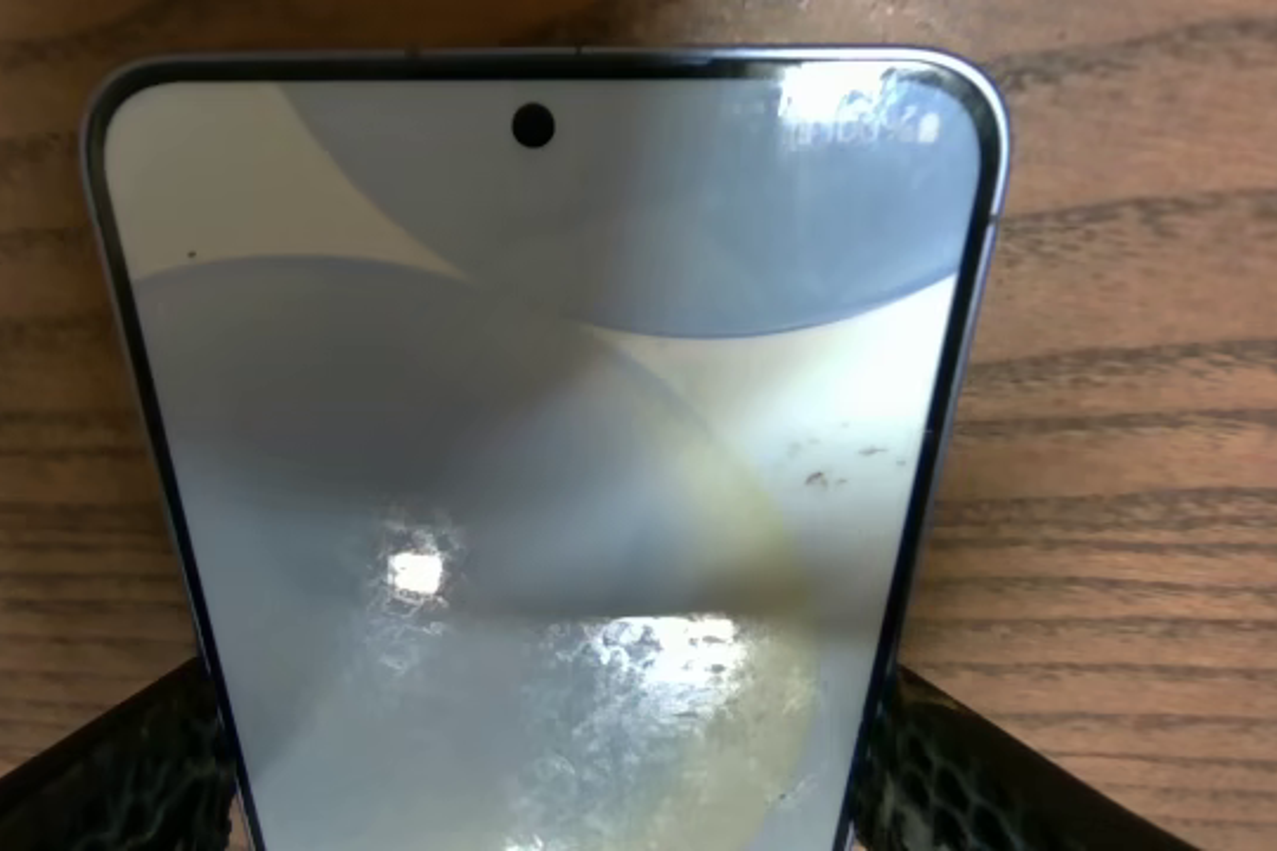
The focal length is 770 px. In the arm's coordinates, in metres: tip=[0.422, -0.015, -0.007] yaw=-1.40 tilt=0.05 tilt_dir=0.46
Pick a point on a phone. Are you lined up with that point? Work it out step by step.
Phone: pixel (547, 291)
Going straight down, the gripper lands at: (549, 698)
Offset right in the picture ≈ 0.000 m
Offset up in the picture ≈ 0.054 m
Picture right, in the arm's axes = (cos(yaw), sin(yaw)) = (cos(-1.40), sin(-1.40)) = (0.170, -0.985)
Picture up, in the arm's axes = (-sin(yaw), cos(yaw)) = (0.985, 0.170)
Move = offset right × picture right + offset up × picture up = 0.000 × (0.170, -0.985) + 0.054 × (0.985, 0.170) = (0.053, 0.009) m
Goal = tip + move = (0.422, -0.015) + (0.053, 0.009) = (0.475, -0.006) m
Distance to move = √(0.053² + 0.009²) = 0.054 m
Lined up (within 0.02 m)? 0.054 ≥ 0.02, so no
